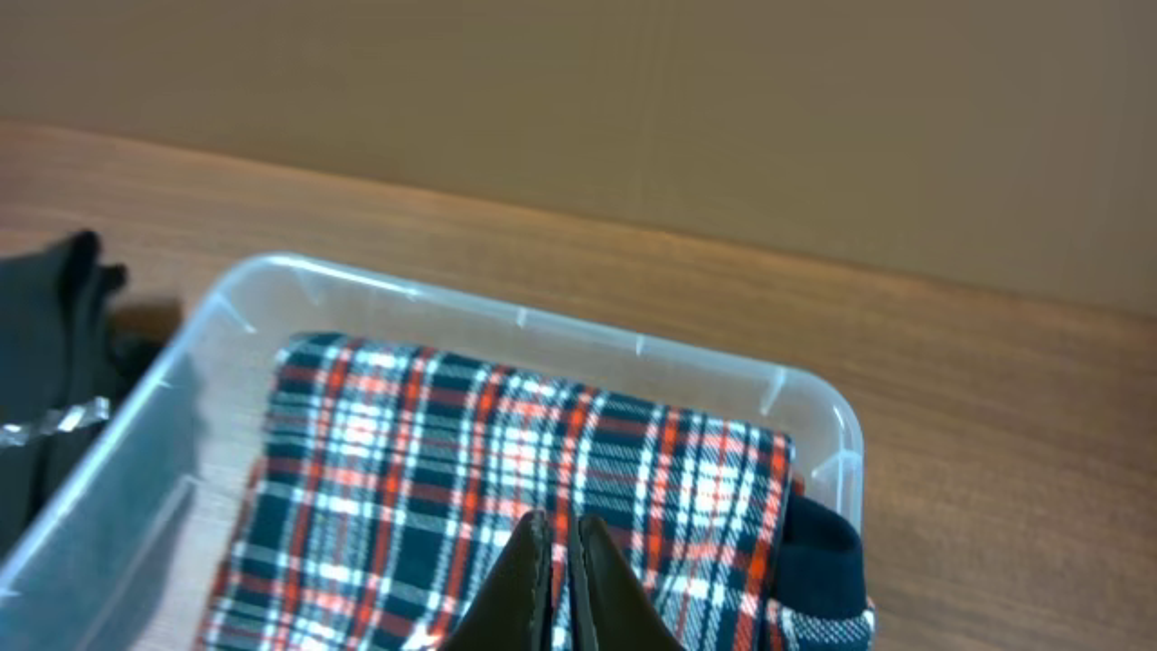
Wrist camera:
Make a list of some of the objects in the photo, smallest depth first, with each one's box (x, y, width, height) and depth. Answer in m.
clear plastic bin: [0, 253, 862, 398]; 0.243 m
plaid cloth: [201, 335, 591, 314]; 0.244 m
black fabric bag: [0, 231, 159, 326]; 0.328 m

